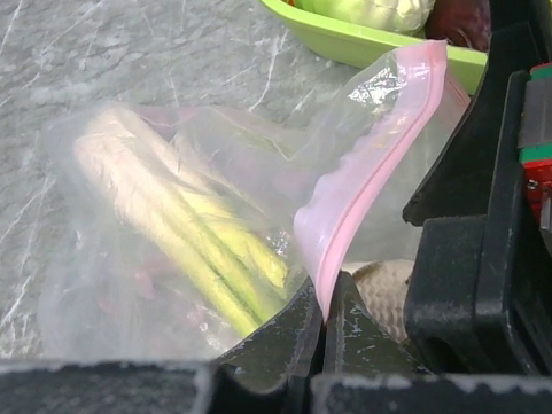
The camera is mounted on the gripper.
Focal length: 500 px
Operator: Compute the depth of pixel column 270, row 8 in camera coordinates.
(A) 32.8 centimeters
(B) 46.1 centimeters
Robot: A
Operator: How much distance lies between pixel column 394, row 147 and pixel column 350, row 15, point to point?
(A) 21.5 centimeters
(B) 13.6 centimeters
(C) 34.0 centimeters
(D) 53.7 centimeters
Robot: A
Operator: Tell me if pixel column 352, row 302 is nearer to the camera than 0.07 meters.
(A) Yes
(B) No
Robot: B
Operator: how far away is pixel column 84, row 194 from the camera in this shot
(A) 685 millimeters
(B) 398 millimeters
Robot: B
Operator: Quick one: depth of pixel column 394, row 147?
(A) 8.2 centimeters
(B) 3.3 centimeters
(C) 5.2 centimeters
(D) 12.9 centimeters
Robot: D
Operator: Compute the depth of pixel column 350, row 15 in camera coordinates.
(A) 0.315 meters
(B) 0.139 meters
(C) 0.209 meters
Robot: A
